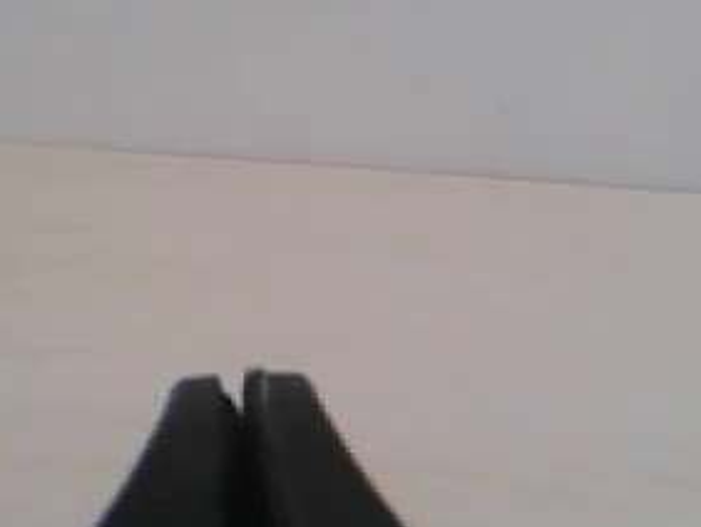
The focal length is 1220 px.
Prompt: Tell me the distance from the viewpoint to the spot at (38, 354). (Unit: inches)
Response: Somewhere near 19.4 in.

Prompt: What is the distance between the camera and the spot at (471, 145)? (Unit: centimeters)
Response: The camera is 71.0 cm from the spot at (471, 145).

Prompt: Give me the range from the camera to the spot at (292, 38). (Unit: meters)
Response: The spot at (292, 38) sits about 0.663 m away.

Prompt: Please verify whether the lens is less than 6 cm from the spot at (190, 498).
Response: No

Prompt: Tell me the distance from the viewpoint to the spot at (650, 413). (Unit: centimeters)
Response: Estimated at 52.3 cm.

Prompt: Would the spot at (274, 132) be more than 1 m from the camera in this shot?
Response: No

